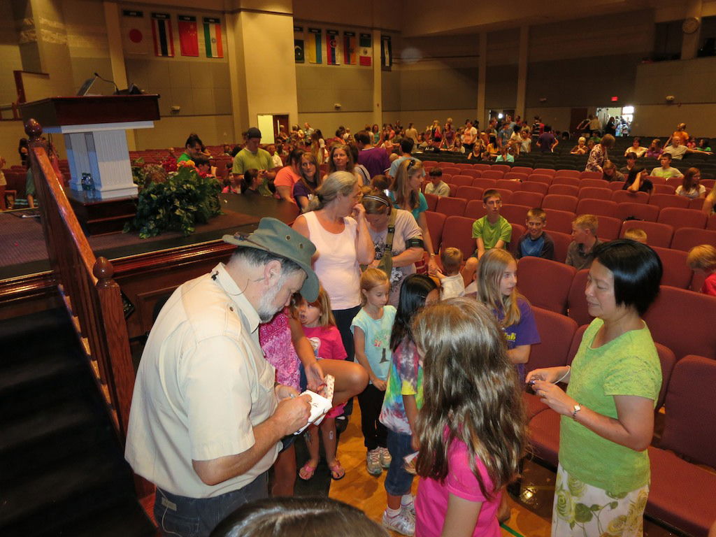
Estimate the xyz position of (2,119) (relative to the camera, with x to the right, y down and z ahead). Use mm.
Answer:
(-9515, -3976, 12891)

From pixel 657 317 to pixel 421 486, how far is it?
2.79 metres

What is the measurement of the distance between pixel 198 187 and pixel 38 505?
2144mm

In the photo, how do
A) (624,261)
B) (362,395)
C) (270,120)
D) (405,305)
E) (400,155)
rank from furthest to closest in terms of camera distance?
(270,120) > (400,155) > (362,395) > (405,305) > (624,261)

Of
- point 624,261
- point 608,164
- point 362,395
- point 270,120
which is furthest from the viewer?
point 270,120

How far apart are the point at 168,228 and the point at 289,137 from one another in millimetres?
13552

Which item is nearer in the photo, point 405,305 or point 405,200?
point 405,305

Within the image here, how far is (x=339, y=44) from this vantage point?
2164 cm

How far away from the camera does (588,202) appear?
22.9 feet

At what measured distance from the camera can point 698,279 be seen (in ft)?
13.6

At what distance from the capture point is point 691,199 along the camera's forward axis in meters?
6.89

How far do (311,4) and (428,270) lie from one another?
764 inches

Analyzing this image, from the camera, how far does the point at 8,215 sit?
15.3 ft

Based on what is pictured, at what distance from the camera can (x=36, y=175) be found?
2.99m

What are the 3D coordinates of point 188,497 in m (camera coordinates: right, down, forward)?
(-0.56, 0.75, 1.58)

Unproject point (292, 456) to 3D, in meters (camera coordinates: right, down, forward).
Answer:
(-0.35, 1.00, 2.57)

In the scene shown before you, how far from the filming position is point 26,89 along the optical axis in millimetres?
13195

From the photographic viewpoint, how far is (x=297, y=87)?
68.7 ft

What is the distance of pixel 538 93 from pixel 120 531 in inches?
948

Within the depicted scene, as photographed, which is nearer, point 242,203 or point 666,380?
point 666,380

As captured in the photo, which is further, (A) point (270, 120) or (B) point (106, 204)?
(A) point (270, 120)

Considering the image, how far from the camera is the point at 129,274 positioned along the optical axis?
9.43 feet

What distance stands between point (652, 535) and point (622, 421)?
142 cm
